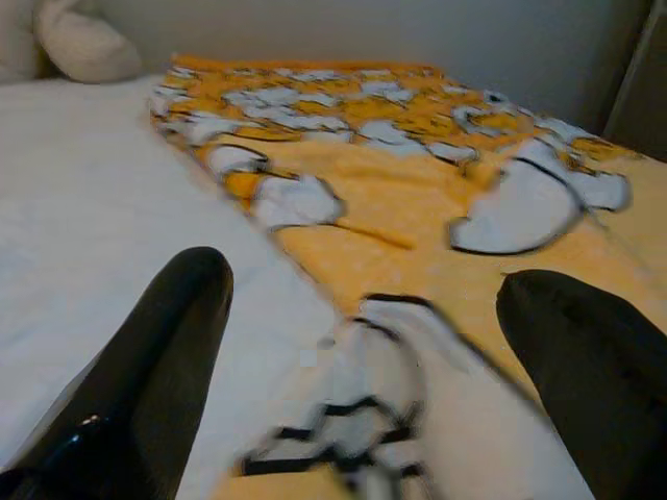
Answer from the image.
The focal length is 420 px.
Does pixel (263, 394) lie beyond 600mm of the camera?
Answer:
nope
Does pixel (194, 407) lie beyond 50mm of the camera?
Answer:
yep
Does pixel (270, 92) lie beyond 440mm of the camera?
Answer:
yep
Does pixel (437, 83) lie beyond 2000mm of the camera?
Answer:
nope
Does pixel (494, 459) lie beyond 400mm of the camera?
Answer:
nope
